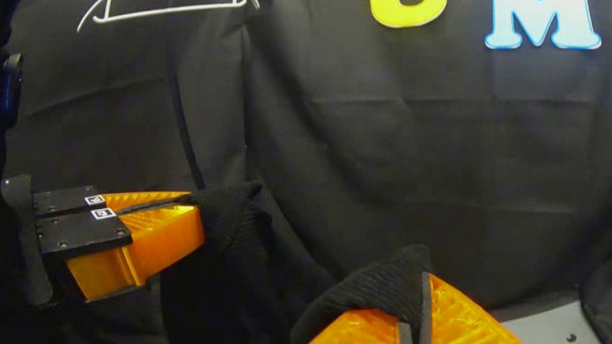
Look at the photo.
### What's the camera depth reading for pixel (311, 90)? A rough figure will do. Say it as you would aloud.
ninety-six centimetres

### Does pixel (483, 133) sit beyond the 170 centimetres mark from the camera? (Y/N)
N

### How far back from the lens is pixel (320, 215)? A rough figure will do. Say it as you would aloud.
one hundred twelve centimetres

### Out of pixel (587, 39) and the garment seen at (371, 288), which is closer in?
the garment seen at (371, 288)

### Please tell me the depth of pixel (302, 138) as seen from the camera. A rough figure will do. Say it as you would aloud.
one hundred three centimetres

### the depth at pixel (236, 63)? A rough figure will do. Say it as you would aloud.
one hundred seven centimetres

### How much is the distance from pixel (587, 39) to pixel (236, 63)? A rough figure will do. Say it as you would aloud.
one hundred twenty-one centimetres

